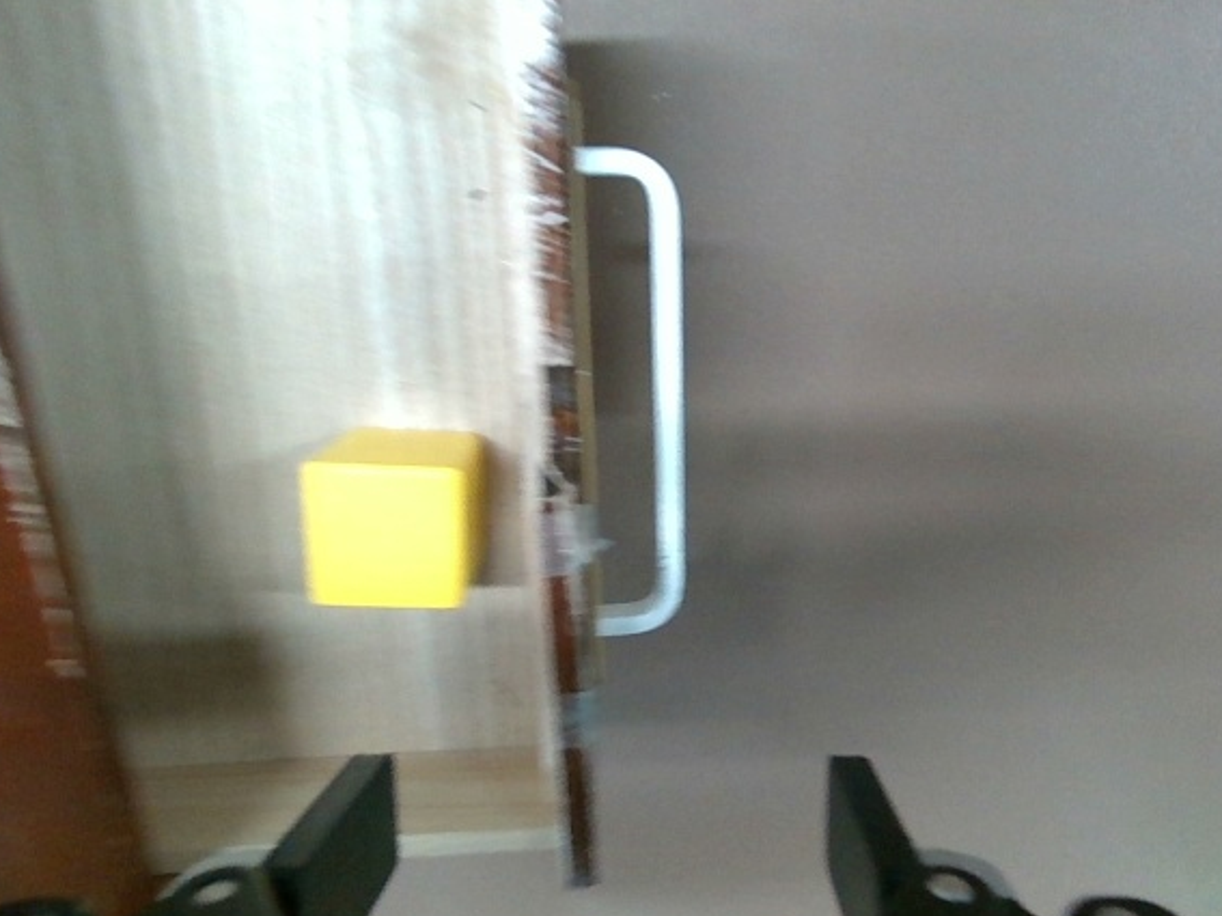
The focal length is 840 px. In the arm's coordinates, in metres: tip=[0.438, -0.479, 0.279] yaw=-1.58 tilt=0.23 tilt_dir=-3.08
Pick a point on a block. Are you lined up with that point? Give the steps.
Block: pixel (393, 518)
Going straight down, the gripper lands at: (633, 417)
Gap right in the picture ≈ -0.075 m
Gap up in the picture ≈ 0.011 m (as if seen from straight overhead; perspective puts the point's pixel below the landing spot)
Picture right, in the arm's axes = (cos(yaw), sin(yaw)) = (cos(-1.58), sin(-1.58)) = (-0.009, -1.000)
Picture up, in the arm's axes = (-sin(yaw), cos(yaw)) = (1.000, -0.009)
Move = gap right × picture right + gap up × picture up = -0.075 × (-0.009, -1.000) + 0.011 × (1.000, -0.009) = (0.012, 0.075) m
Target = tip + move = (0.438, -0.479) + (0.012, 0.075) = (0.450, -0.404) m
Distance to move = √(0.012² + 0.075²) = 0.076 m
Lined up (within 0.02 m)? 0.076 ≥ 0.02, so no
